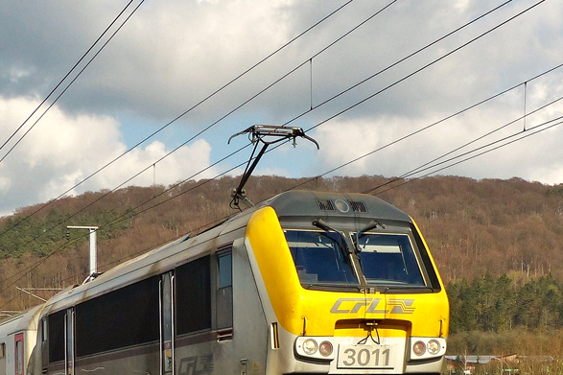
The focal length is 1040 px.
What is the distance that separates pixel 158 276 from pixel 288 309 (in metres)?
5.48

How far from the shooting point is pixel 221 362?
17.7 meters

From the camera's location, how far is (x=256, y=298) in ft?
54.7

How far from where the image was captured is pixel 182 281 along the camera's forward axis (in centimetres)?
1956

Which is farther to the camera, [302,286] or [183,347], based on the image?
[183,347]

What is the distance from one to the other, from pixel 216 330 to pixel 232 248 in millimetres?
1516

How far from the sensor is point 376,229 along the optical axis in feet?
57.3

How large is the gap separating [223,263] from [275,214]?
5.35 ft

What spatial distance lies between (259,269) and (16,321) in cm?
1880

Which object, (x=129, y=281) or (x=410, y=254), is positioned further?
(x=129, y=281)

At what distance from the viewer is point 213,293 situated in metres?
18.2

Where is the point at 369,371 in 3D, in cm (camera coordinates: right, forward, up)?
(140, 1636, -291)

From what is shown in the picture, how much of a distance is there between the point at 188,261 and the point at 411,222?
168 inches

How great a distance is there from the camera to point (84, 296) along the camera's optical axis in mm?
25771

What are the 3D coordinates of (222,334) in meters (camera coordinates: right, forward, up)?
(-1.02, 17.75, -2.53)

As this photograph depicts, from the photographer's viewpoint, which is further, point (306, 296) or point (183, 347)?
point (183, 347)

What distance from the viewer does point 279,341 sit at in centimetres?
1600

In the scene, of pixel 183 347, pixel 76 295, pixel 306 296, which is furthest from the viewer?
pixel 76 295

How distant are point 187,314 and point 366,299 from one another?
13.8 ft

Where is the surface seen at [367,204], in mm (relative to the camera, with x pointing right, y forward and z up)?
(1478, 17949, -304)

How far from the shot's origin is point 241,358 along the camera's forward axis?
17.0 meters

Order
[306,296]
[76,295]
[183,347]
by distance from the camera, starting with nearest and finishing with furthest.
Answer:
[306,296] < [183,347] < [76,295]

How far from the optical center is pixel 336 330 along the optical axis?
16178 millimetres
